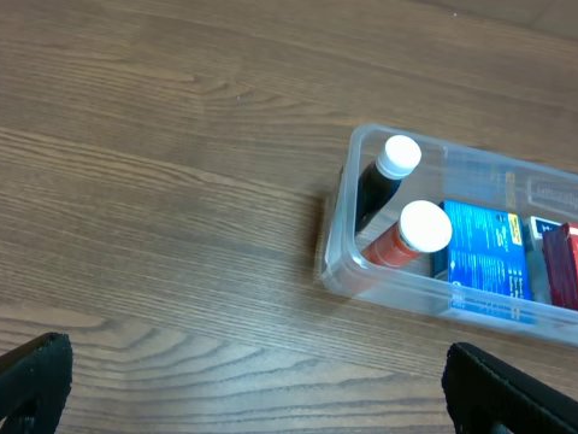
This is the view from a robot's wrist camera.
In this photo, of point (366, 205) and point (496, 370), the one closer to the camera is point (496, 370).
Of point (264, 329) and point (117, 59), the lower depth value goes to point (264, 329).
The z-distance from the camera to point (282, 291) is 36.0 cm.
In camera coordinates, point (576, 318) has a depth of 31.2 cm.
